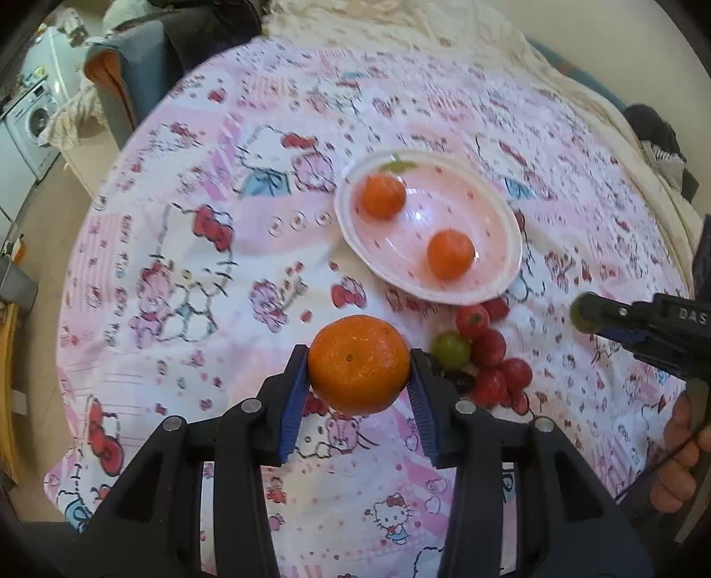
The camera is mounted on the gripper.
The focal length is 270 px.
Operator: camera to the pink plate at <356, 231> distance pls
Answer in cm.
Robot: It's 23.8 centimeters away.
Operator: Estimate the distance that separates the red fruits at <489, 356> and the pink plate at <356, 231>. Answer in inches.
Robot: ~6.0 inches
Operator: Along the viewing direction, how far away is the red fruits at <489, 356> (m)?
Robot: About 0.190 meters from the camera.
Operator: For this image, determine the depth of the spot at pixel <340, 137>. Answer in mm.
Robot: 308 millimeters or so.
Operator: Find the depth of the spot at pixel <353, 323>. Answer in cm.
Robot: Maybe 11.1 centimeters.
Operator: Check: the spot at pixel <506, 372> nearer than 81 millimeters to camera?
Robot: no
